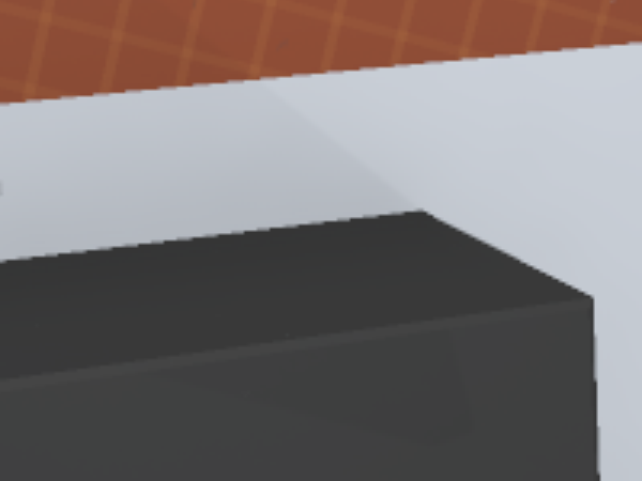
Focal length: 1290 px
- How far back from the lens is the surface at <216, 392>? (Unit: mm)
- About 115 mm.
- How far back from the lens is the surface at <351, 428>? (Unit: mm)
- About 119 mm.
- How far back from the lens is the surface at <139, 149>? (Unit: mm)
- About 164 mm.
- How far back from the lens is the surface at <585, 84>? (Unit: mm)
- About 177 mm.
